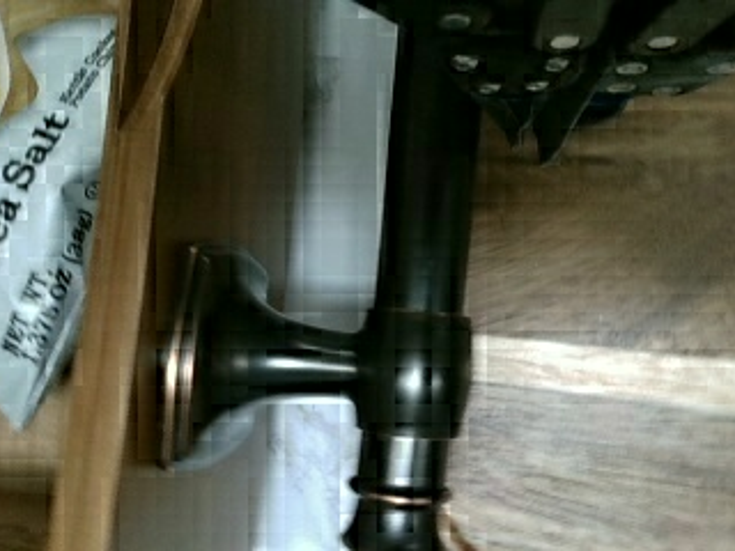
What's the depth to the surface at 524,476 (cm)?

22.0 cm

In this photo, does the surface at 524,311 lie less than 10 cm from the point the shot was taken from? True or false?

False

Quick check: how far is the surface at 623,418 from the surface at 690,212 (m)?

0.067 m

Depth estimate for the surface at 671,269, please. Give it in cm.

21.6 cm

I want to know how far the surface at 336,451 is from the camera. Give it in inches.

9.0 in

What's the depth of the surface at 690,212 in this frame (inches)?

8.5 in

